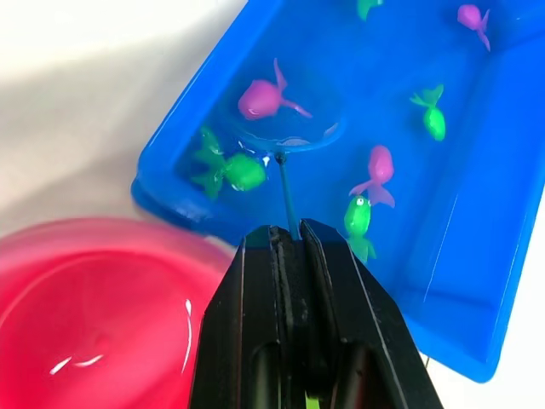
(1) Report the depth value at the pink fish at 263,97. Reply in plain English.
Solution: The camera is 17.3 cm from the pink fish at 263,97.
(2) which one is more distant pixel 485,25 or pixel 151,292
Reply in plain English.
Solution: Pixel 485,25 is farther.
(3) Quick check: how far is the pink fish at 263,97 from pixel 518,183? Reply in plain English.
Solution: My estimate is 15.9 cm.
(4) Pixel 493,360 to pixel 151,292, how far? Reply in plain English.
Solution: Straight line: 16.8 cm.
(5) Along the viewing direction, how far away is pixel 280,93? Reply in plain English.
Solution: Maybe 18.2 cm.
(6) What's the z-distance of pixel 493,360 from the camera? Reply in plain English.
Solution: That's 16.0 cm.
